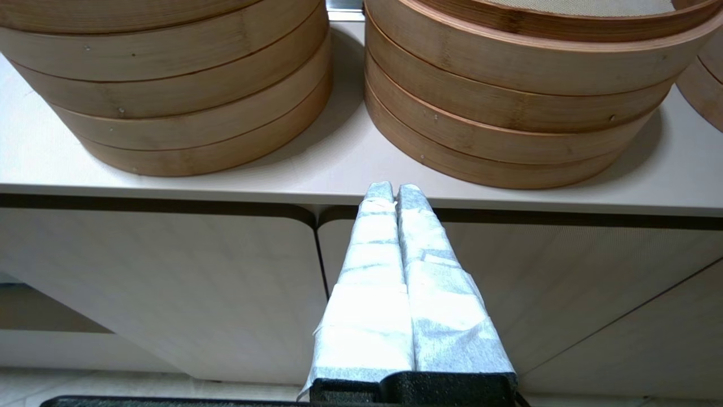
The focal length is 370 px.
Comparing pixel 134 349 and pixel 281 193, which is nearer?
pixel 281 193

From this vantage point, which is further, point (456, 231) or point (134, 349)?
point (134, 349)

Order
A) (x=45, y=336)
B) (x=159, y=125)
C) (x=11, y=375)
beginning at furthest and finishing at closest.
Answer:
(x=11, y=375), (x=45, y=336), (x=159, y=125)

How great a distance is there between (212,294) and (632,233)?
1.758 feet

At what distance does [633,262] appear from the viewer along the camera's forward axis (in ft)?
1.31

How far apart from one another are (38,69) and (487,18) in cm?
30.2

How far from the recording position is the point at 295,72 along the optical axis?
31.4cm

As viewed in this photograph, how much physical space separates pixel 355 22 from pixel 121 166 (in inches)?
13.14

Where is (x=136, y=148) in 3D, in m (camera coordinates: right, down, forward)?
(-0.189, -0.051, 0.304)

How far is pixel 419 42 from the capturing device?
25.2 cm

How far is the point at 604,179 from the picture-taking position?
330 millimetres

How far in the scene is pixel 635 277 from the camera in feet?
1.42

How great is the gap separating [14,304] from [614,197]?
1278 millimetres

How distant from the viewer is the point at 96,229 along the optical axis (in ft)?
1.29

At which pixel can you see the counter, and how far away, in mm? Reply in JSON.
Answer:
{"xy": [339, 164], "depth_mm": 345}

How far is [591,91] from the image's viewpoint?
0.24m

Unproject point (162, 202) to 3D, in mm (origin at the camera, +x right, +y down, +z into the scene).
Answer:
(-195, -7, 355)

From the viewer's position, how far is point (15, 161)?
34.9 cm
